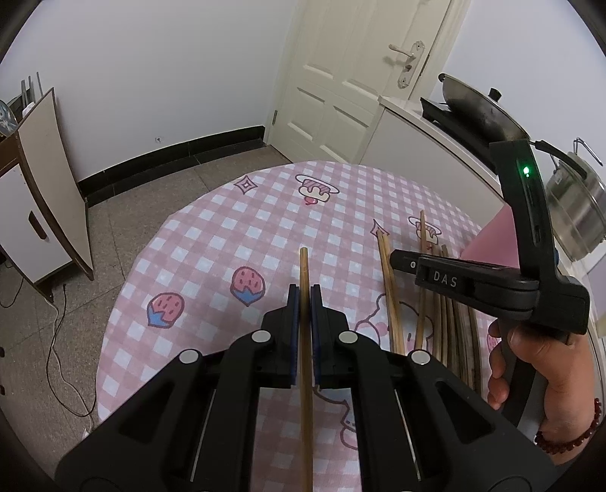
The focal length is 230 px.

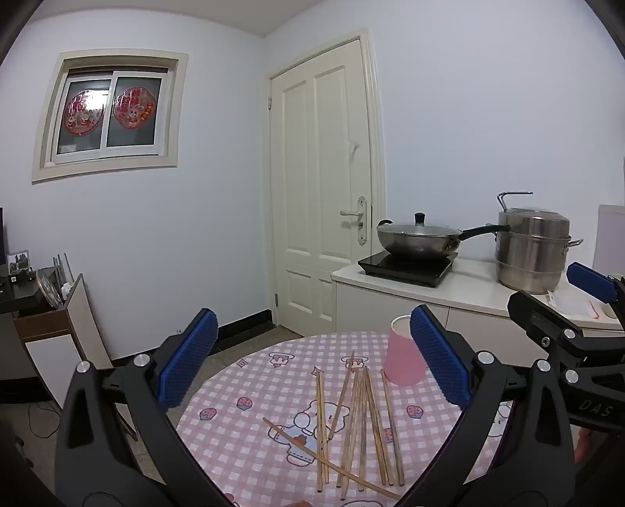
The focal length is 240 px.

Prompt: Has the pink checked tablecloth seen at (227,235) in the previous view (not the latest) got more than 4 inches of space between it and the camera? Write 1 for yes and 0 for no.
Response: 1

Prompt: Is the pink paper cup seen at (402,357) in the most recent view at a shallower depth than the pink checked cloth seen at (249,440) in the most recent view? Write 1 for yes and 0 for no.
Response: 0

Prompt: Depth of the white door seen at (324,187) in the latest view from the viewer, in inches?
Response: 54.9 inches.

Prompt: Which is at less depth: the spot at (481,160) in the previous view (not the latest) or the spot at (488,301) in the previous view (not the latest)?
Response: The spot at (488,301) in the previous view (not the latest).

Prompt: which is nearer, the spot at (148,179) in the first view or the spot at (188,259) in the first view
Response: The spot at (188,259) in the first view.

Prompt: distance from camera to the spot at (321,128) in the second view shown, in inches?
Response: 52.9 inches.

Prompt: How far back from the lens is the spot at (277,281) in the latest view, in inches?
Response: 72.0 inches.

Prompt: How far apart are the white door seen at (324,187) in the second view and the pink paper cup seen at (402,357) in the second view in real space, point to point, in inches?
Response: 45.9 inches.

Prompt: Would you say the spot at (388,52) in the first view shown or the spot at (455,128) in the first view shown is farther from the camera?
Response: The spot at (388,52) in the first view shown.

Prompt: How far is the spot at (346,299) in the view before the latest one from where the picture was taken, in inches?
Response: 7.3 inches.

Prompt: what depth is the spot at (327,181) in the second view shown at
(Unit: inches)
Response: 54.1 inches.

